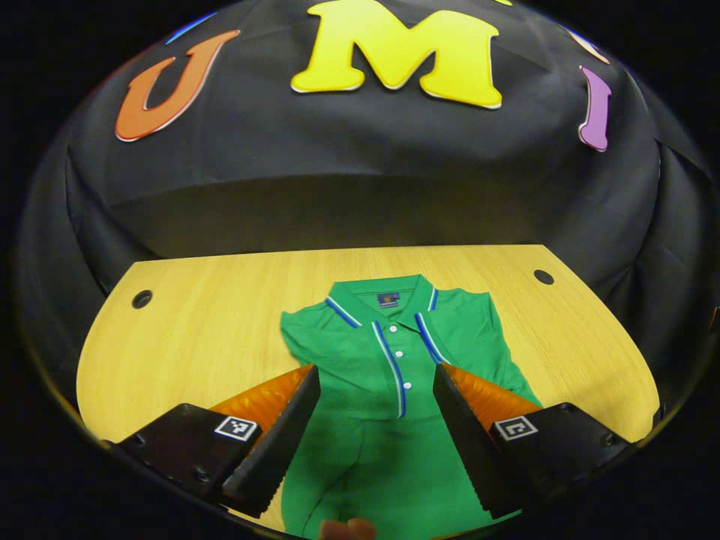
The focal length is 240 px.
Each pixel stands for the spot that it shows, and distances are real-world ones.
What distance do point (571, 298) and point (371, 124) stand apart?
55.8 centimetres

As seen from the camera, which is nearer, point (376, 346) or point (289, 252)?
point (376, 346)

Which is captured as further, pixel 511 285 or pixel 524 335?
pixel 511 285

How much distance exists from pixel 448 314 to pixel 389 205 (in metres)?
0.246

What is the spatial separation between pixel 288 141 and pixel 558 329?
584 mm

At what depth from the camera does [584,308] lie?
343 mm

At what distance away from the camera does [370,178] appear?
1.265 feet

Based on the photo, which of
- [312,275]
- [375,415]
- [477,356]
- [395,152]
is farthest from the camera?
[312,275]

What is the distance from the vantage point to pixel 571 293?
381mm

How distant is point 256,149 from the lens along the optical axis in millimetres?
331

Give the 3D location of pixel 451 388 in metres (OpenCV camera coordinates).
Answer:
(0.047, 0.072, 0.107)

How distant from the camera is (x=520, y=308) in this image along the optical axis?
0.344 meters

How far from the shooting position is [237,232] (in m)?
0.439

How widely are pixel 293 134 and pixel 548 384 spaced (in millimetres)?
575

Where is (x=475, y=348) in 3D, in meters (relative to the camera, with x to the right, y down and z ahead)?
(0.152, 0.119, 0.278)

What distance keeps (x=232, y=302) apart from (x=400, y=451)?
0.349m

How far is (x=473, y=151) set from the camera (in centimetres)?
34.8

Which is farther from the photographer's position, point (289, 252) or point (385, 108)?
point (289, 252)

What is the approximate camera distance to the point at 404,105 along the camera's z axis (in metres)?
0.295

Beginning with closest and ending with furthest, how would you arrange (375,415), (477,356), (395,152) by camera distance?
(375,415), (477,356), (395,152)

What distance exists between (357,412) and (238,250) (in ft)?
1.391

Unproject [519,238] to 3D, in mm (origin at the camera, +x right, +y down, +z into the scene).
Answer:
(403, -96, 510)

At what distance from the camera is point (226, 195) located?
37.8 centimetres
